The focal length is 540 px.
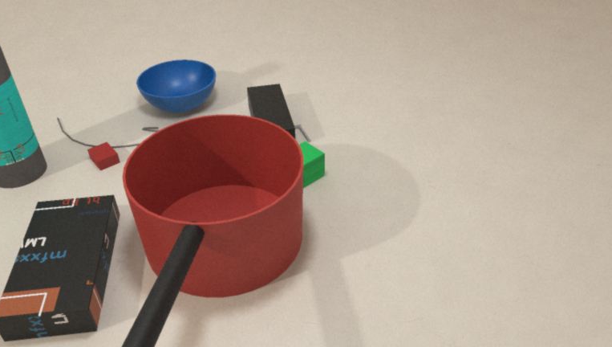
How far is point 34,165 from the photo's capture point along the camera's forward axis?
2.456 ft

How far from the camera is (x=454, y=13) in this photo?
1.210 metres

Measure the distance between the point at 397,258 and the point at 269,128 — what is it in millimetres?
220

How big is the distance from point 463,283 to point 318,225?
0.615ft

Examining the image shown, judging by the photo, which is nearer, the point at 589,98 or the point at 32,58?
the point at 589,98

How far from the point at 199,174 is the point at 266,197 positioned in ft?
0.314

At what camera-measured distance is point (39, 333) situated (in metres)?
0.547

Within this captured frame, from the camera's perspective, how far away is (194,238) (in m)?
0.503

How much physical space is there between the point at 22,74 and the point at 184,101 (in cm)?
38.8

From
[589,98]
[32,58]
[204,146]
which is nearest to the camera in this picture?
[204,146]

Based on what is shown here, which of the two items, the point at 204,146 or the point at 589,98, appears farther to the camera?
the point at 589,98

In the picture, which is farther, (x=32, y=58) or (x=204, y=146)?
(x=32, y=58)

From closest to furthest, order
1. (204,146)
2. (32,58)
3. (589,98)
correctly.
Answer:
(204,146), (589,98), (32,58)

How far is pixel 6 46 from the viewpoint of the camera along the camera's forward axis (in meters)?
1.104

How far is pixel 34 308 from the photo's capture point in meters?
0.538

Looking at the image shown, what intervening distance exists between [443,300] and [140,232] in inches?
13.33

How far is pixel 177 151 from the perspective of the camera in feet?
2.224

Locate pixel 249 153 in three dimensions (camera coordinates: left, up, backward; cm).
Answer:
(7.4, 2.7, -70.1)

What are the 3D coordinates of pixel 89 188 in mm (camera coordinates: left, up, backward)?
(303, -21, -742)

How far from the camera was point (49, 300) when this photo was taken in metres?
0.545

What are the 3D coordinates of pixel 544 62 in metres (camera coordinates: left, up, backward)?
(-0.448, 0.209, -1.021)

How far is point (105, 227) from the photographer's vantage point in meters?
0.629

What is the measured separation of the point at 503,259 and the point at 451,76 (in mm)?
445
